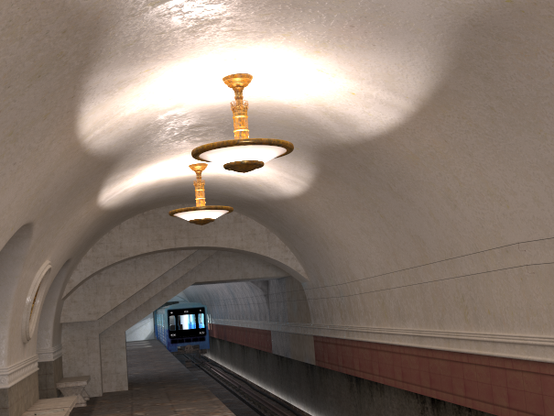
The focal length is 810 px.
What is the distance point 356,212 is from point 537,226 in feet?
15.1

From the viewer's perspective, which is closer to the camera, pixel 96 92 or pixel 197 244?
pixel 96 92

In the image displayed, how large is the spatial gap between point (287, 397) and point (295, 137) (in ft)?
44.7

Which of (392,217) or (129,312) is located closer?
(392,217)

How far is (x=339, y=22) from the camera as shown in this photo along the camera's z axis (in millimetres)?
6532

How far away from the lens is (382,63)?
721 centimetres

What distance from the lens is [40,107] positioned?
607cm

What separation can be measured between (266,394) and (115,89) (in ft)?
61.3

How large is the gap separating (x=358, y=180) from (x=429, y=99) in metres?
3.46

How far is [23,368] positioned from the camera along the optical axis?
38.2 ft

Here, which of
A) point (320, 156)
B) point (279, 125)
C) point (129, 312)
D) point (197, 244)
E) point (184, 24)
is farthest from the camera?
point (129, 312)

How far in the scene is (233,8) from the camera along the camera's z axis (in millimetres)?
6142

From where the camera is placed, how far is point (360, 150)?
9.82 metres

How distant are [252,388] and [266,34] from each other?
21.6 metres

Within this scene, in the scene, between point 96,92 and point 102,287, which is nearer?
point 96,92

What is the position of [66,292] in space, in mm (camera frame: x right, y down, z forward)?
(-4330, 1743, 16753)

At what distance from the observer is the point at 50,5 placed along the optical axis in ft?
15.0

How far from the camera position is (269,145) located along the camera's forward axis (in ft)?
25.0

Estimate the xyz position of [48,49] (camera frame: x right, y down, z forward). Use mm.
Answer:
(-1444, -1002, 5146)

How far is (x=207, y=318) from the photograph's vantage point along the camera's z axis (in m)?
41.7

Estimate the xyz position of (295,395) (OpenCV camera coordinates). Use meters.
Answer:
(0.48, 4.94, 21.42)

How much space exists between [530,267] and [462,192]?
3.61 ft

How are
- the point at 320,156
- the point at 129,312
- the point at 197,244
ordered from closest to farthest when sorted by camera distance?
the point at 320,156, the point at 197,244, the point at 129,312
